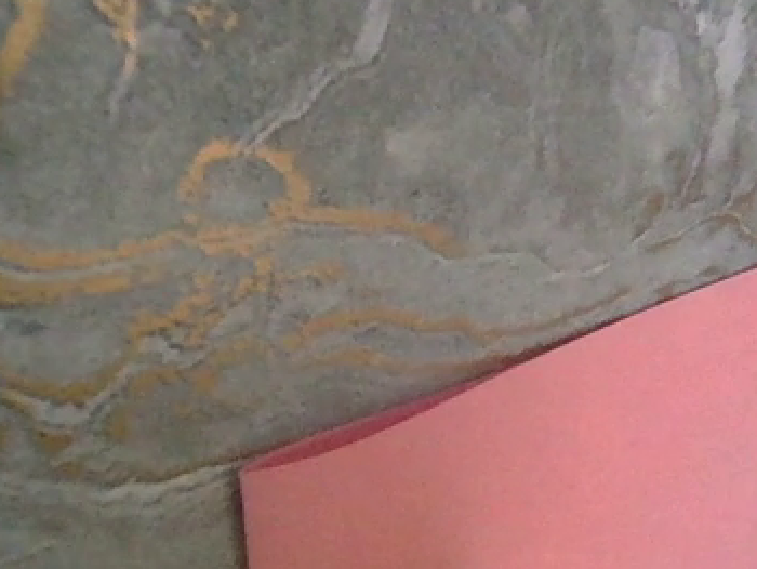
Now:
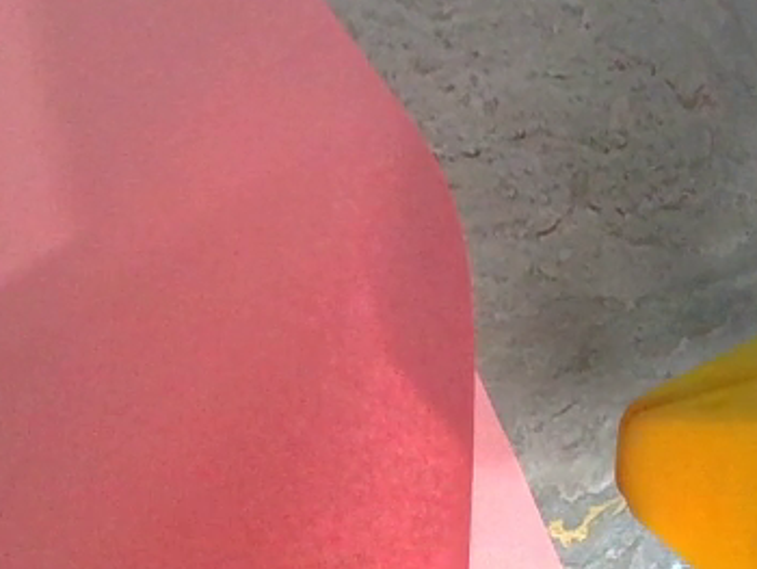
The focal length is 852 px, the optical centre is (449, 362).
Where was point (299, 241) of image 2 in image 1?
out of view
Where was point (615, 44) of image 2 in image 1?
out of view
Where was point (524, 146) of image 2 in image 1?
out of view
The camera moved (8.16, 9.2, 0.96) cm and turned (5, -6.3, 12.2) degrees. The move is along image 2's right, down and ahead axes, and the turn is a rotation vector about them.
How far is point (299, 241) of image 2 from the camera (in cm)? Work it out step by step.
Match in image 1: out of view, so can't triangulate
Depth ~ 11.8 cm
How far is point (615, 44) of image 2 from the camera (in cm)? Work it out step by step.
Match in image 1: out of view, so can't triangulate
Depth ~ 15.4 cm
